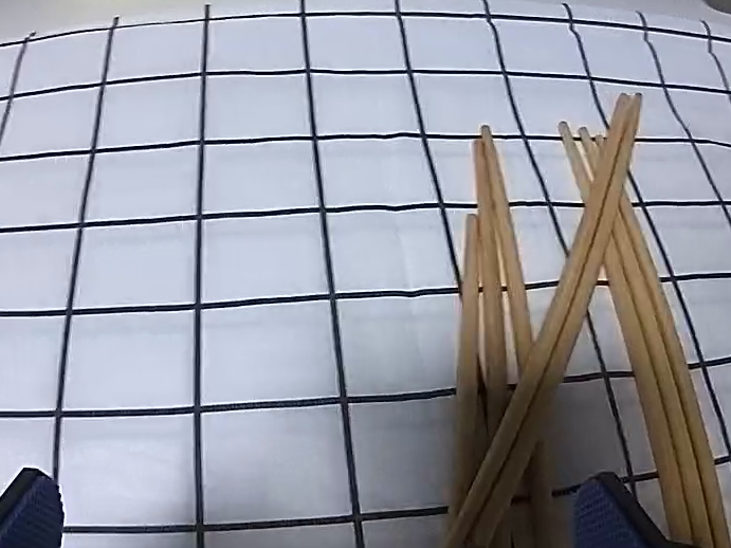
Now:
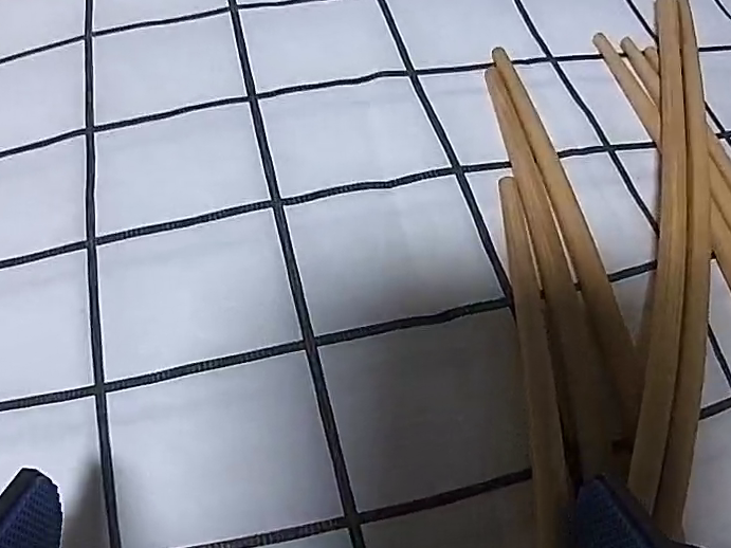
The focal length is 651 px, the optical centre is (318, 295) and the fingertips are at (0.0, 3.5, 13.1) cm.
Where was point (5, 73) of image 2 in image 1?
[138, 90]
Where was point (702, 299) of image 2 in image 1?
[587, 310]
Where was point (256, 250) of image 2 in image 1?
[305, 239]
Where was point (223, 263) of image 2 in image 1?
[283, 244]
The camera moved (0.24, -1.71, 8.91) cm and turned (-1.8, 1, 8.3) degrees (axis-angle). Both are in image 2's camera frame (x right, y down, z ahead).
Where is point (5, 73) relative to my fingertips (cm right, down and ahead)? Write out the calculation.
In image 1: (138, 90)
Lens distortion: too large to triangulate
Depth: about 18.4 cm
Right of the camera: about -10.1 cm
Down from the camera: about -7.2 cm
Offset = (right, down, depth) - fingertips = (-10.1, -7.2, 18.4) - (0.0, 3.5, 13.1) = (-10.1, -10.7, 5.3) cm
Would the fingertips close on that exact spot? no
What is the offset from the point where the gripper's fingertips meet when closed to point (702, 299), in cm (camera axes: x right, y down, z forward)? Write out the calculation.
In image 1: (587, 310)
Lens distortion: too large to triangulate
Depth: about 13.6 cm
Right of the camera: about 9.2 cm
Down from the camera: about 0.1 cm
Offset = (right, down, depth) - fingertips = (9.2, 0.1, 13.6) - (0.0, 3.5, 13.1) = (9.2, -3.4, 0.5) cm
Would the fingertips close on that exact spot? no
